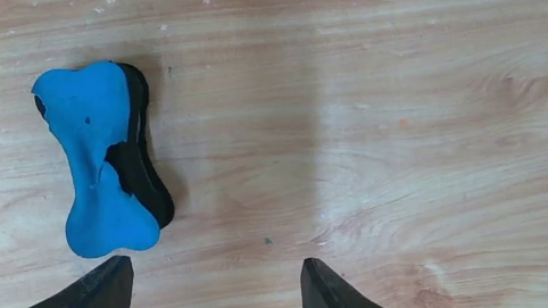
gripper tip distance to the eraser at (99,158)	6.6 cm
